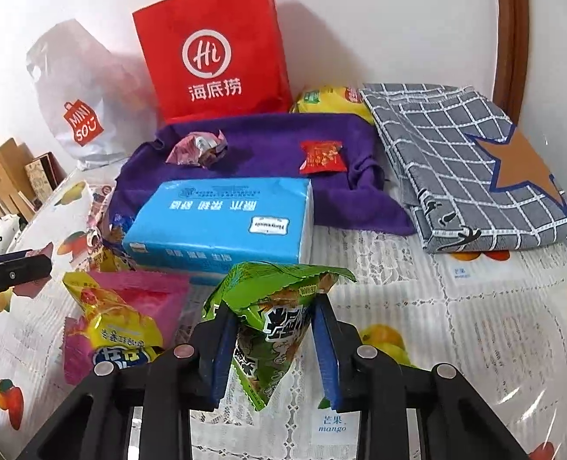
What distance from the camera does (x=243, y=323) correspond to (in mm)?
106

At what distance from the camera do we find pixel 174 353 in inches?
2.88

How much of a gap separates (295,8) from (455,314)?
0.52m

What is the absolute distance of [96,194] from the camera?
0.26 metres

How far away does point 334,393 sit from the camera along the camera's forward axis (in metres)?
0.07

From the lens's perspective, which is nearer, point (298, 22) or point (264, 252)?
point (264, 252)

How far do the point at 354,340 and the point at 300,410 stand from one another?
10.0 cm

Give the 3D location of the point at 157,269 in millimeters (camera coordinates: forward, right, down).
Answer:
(218, -111, 35)

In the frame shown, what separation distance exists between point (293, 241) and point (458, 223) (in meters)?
0.15

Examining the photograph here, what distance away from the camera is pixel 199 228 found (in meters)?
0.20

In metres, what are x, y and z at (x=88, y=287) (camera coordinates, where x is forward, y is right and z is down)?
(0.147, -0.135, 0.040)

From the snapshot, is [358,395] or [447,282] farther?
[447,282]

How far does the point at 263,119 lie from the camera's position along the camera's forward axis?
0.41m

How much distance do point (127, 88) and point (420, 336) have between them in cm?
56.1

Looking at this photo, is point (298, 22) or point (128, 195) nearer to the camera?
point (128, 195)

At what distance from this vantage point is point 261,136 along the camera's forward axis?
410 millimetres

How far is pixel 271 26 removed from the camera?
30.1 cm

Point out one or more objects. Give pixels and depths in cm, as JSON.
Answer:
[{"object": "crumpled pink wrapper", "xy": [196, 150], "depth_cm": 34.1}, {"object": "green snack packet", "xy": [270, 298], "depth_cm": 10.3}, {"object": "purple towel", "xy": [266, 141], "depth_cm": 39.9}, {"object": "red paper bag", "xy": [213, 54], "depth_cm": 34.2}, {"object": "yellow packet", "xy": [117, 324], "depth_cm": 13.7}, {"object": "blue tissue pack", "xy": [218, 224], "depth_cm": 19.8}]
